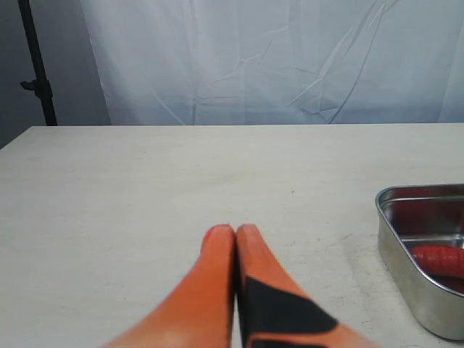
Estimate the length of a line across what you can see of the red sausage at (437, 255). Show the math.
Actual span ~ 2.9 cm
Edge pixels: (436, 274), (439, 245)
Span in the image = sqrt((439 - 436)**2 + (274 - 245)**2) = 29 px
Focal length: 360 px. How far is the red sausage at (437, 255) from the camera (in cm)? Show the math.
Depth = focal length * actual span / span in the image = 360 * 2.9 / 29 = 36.0 cm
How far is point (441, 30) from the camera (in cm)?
65.9
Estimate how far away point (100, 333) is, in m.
0.313
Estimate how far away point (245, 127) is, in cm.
69.2
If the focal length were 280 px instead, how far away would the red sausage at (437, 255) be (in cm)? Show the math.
Depth = focal length * actual span / span in the image = 280 * 2.9 / 29 = 28.0 cm
